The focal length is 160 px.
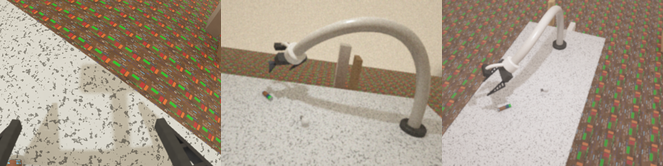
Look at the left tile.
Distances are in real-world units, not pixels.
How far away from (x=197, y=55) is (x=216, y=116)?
65.7 centimetres

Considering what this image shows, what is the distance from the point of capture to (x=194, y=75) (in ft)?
4.574

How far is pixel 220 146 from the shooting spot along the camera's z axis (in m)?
1.132

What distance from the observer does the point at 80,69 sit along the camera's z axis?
210mm

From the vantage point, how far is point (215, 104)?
1.298 m

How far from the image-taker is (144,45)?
144.5cm

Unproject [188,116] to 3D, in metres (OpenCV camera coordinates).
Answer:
(0.659, 0.288, 1.213)

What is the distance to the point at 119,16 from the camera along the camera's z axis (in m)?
1.569

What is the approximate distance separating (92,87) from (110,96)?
25mm

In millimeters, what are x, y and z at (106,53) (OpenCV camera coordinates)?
(-34, -256, 1349)

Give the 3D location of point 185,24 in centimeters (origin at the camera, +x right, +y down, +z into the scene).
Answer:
(92.2, -67.3, 169.1)

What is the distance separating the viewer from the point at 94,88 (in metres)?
0.201

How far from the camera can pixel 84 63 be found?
0.214m

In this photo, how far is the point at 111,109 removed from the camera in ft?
0.634
